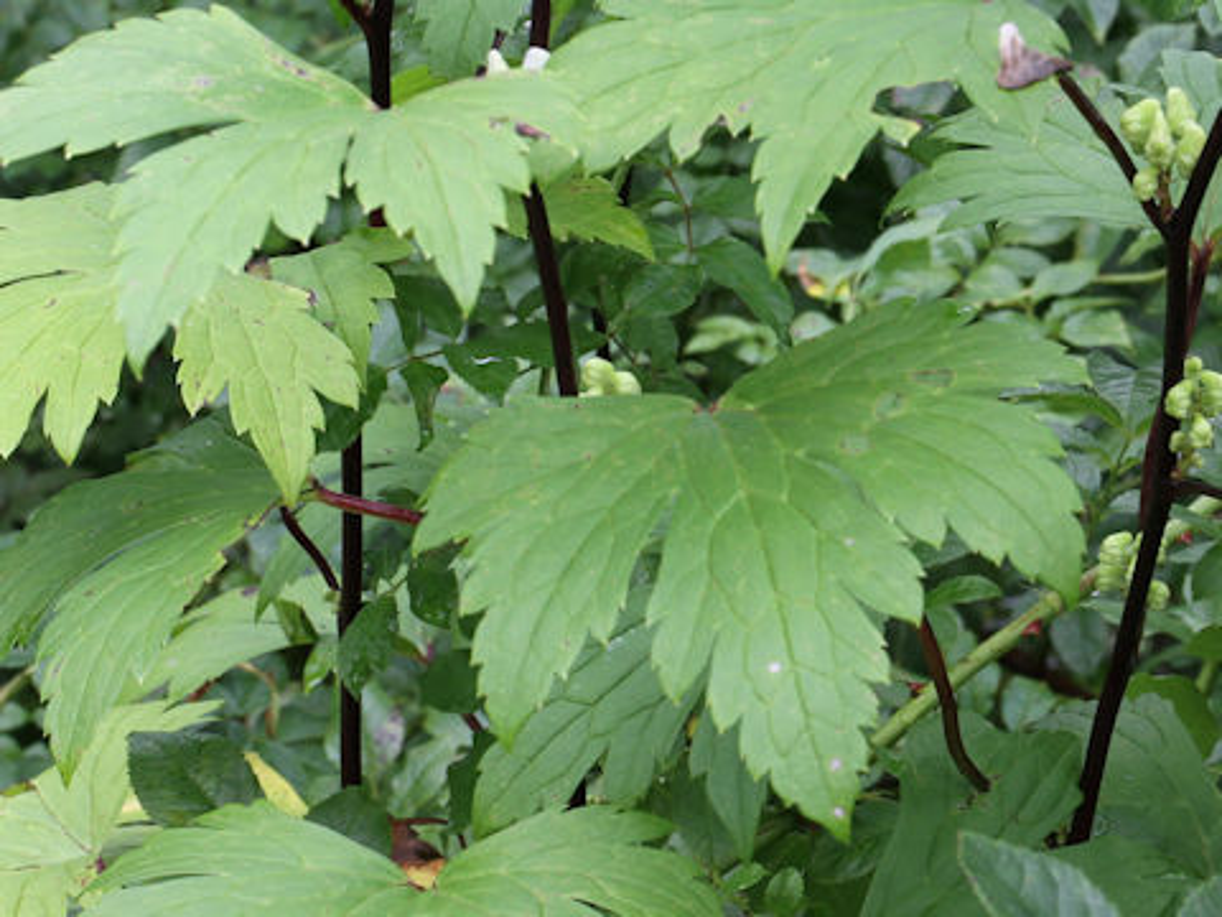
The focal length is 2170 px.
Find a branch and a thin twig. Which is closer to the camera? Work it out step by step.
Branch: pixel (976, 663), depth ≈ 53.4 cm
Thin twig: pixel (948, 709), depth ≈ 45.4 cm
Compare the depths: 45.4 < 53.4
Answer: thin twig
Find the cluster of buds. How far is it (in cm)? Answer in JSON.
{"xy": [1162, 141], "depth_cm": 40.6}
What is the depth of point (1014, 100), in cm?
39.1
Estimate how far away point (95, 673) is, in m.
0.45
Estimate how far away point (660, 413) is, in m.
0.43
